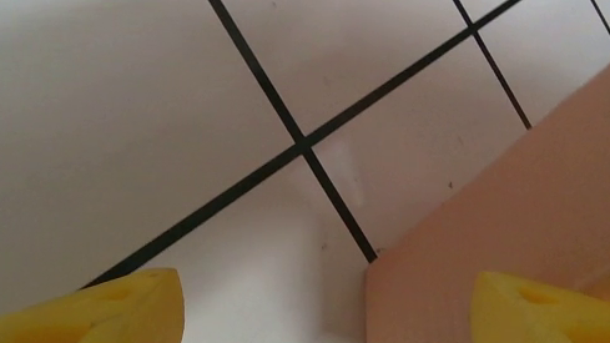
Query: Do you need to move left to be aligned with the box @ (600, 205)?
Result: nope
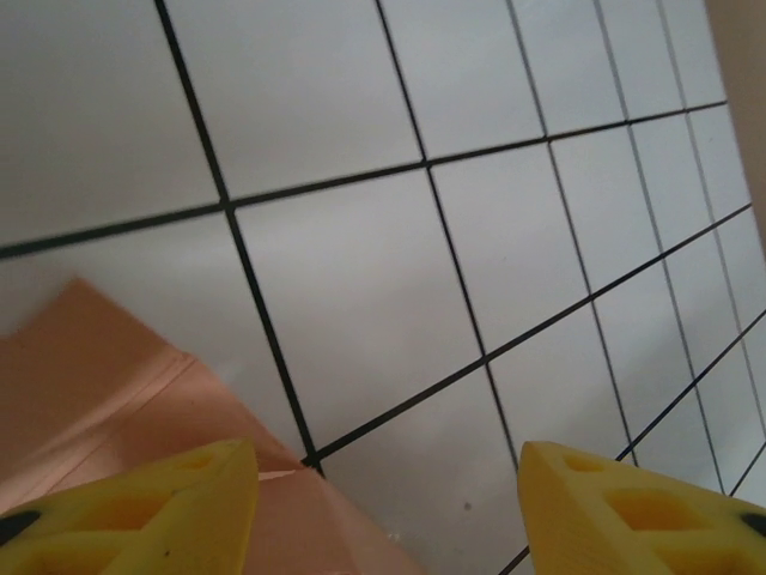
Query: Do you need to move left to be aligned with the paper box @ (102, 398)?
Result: yep
